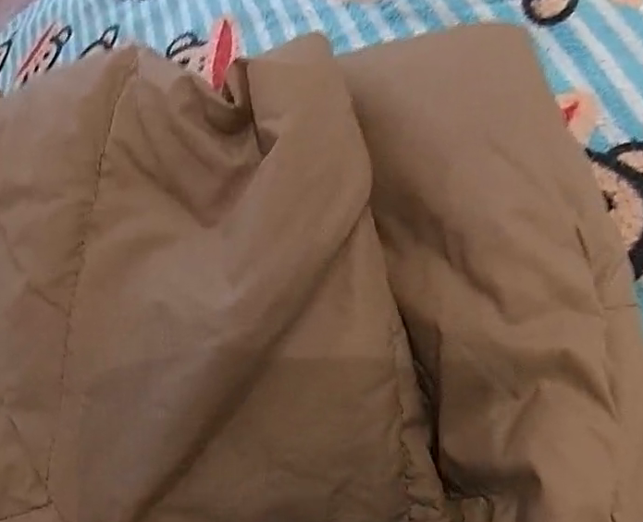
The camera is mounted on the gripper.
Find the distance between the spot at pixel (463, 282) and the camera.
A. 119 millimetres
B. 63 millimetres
A
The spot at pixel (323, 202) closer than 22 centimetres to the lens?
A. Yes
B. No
A
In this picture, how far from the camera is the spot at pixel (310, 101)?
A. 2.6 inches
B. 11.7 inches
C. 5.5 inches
C
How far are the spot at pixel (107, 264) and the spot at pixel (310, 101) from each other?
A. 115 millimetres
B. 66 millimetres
B
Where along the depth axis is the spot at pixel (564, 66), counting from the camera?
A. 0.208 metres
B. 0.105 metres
A
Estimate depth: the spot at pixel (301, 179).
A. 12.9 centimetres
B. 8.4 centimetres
A
